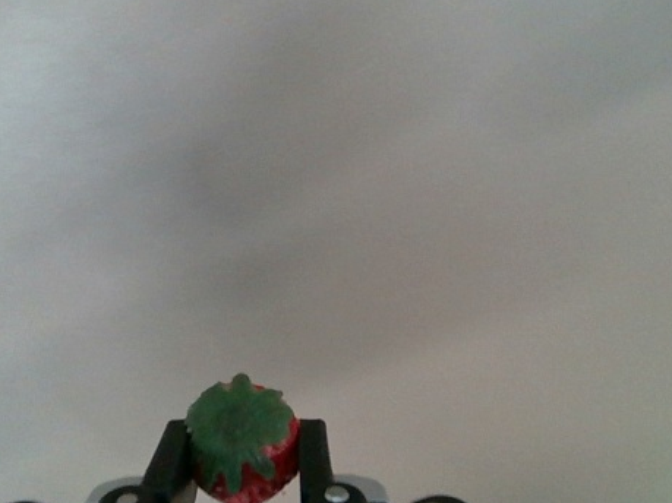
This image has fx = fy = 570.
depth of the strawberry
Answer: around 14 cm
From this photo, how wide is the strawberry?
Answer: around 3 cm
